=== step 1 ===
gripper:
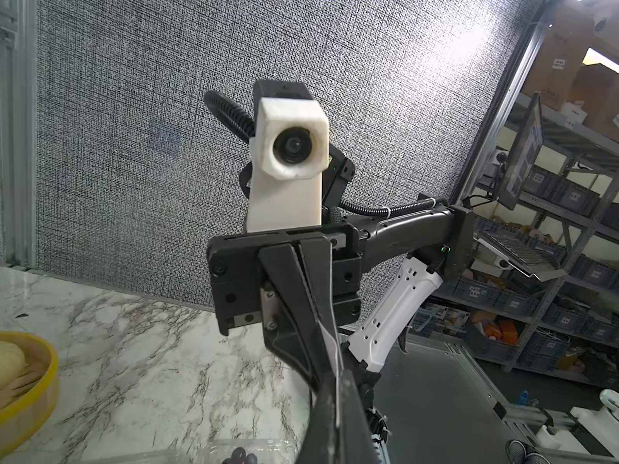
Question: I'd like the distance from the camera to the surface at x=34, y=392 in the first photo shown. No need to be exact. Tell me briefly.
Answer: Its depth is about 35 centimetres.

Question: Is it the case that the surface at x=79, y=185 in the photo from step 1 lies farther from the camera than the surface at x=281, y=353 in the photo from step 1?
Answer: Yep.

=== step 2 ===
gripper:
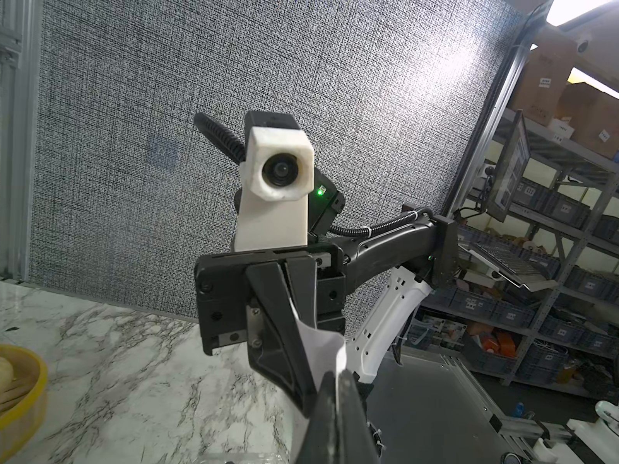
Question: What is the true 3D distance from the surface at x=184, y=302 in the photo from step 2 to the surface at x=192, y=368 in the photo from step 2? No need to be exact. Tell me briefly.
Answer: About 23 centimetres apart.

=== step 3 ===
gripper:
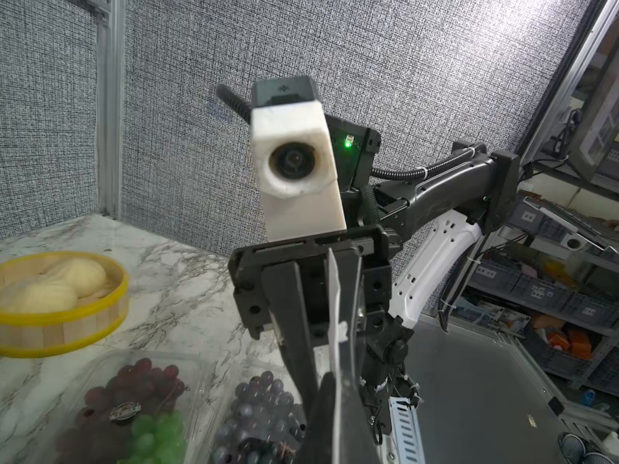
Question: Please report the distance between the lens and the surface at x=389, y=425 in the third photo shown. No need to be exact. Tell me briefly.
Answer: Close to 6 centimetres.

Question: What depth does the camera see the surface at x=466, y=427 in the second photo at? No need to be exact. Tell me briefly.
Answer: It's 60 centimetres away.

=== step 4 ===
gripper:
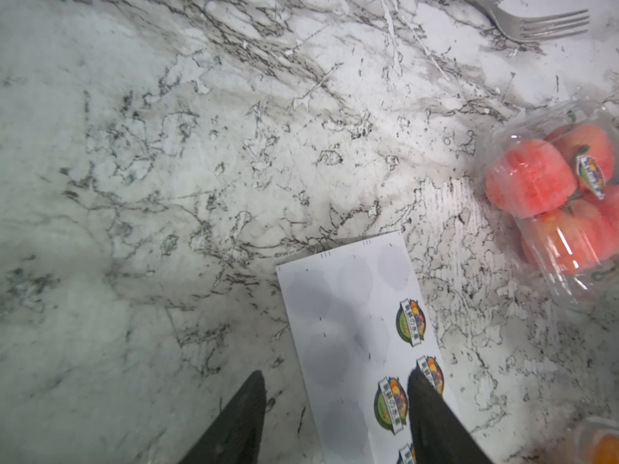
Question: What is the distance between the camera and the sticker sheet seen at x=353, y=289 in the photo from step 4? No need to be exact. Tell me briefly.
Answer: I'd estimate 13 centimetres.

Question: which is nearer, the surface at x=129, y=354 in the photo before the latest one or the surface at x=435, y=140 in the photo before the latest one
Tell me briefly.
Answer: The surface at x=129, y=354 in the photo before the latest one is nearer the lens.

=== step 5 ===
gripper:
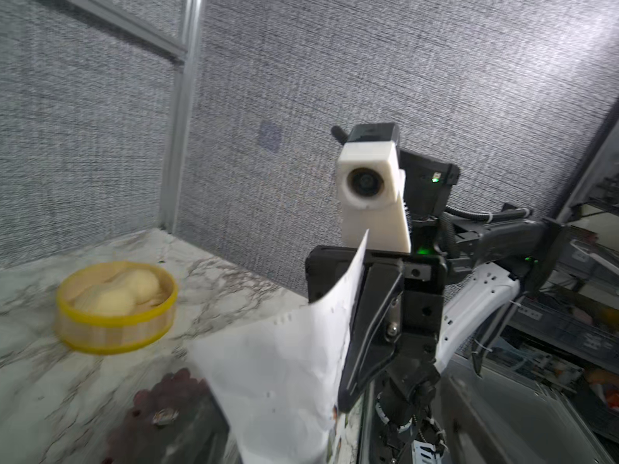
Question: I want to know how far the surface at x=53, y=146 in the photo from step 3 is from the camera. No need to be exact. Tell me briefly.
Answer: That's 61 centimetres.

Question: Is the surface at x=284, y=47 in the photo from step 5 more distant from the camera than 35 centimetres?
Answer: Yep.

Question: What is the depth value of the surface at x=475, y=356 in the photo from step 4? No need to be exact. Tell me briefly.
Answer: I'd say 14 centimetres.

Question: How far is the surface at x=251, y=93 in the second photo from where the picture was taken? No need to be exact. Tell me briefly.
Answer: It's roughly 61 centimetres from the lens.

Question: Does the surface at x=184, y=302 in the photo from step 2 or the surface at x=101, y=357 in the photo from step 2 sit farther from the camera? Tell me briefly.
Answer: I'd go with the surface at x=184, y=302 in the photo from step 2.

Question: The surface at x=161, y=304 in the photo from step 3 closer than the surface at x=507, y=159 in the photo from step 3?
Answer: Nope.

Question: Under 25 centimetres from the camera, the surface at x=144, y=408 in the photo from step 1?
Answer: Nope.

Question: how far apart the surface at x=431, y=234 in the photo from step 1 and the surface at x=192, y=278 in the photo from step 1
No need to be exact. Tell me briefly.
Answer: roughly 61 centimetres

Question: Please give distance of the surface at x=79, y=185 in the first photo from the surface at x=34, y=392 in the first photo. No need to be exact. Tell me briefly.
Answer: Just about 44 centimetres.

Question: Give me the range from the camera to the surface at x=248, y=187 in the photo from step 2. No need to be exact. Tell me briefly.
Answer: That's 14 centimetres.

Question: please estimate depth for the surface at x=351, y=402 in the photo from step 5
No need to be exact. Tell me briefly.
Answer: Looks like 12 centimetres.

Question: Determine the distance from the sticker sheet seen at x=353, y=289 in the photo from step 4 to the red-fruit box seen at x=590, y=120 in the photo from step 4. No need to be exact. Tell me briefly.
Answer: Roughly 17 centimetres.

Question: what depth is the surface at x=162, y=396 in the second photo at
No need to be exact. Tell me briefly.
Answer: About 47 centimetres from the camera.

